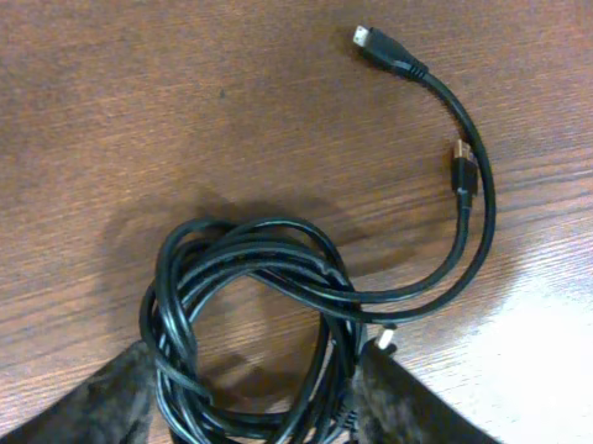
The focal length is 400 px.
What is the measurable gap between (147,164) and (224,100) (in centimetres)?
5.1

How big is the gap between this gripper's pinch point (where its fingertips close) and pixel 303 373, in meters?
0.13

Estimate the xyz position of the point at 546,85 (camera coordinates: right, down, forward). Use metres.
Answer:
(0.148, -0.081, 0.249)

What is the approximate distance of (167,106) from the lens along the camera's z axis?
0.20m

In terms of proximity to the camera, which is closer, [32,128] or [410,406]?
[410,406]

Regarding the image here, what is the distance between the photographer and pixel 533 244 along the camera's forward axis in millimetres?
246

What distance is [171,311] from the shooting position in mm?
161

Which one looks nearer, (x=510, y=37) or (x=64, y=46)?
(x=64, y=46)

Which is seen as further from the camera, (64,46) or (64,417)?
(64,46)

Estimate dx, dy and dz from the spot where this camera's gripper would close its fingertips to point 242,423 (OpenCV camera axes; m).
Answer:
(-0.017, 0.061, 0.092)

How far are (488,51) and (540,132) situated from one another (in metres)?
0.06

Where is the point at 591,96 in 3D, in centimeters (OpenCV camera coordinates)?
(17.8, -7.6, 25.6)

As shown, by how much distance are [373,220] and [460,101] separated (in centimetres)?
8.6

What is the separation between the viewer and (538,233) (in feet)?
0.81

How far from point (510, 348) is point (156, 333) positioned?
0.20 meters

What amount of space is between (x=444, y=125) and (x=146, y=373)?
0.21m

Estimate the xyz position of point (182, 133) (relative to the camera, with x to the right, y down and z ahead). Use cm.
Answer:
(-5.8, -4.4, 19.8)

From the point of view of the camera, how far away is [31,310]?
0.592 feet

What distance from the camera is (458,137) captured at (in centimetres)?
23.5

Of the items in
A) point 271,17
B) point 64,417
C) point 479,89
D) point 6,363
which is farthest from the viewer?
point 479,89

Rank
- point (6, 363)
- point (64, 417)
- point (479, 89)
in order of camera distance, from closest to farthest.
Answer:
point (64, 417)
point (6, 363)
point (479, 89)

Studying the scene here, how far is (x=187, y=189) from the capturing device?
0.650 ft

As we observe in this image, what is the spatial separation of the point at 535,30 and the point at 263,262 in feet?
0.70

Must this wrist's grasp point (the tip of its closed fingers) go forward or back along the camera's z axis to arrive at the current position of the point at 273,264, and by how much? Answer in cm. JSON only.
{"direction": "forward", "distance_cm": 8.7}

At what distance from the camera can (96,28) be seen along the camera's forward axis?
7.40 inches

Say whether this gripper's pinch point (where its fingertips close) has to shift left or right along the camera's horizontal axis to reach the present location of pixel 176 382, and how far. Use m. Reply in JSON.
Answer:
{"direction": "left", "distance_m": 0.043}

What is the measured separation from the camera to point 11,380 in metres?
0.18
